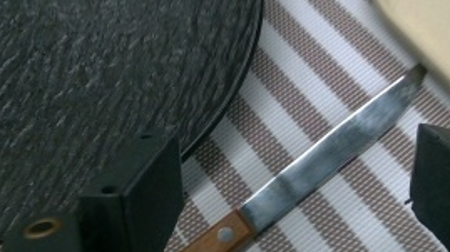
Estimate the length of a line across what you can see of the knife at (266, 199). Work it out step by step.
Physical span ≈ 1.6 cm
Endpoints: (258, 189), (281, 218)
Apparent span = √((281 − 258)² + (218 − 189)²) = 37 px
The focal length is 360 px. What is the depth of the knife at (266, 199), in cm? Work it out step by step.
Distance from the camera = focal length × physical span / apparent span = 360 × 1.6 / 37 = 15.6 cm
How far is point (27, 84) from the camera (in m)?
0.178
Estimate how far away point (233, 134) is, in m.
0.172
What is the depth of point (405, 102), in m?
0.167
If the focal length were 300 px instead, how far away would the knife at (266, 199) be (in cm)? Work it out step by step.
Distance from the camera = focal length × physical span / apparent span = 300 × 1.6 / 37 = 13.0 cm
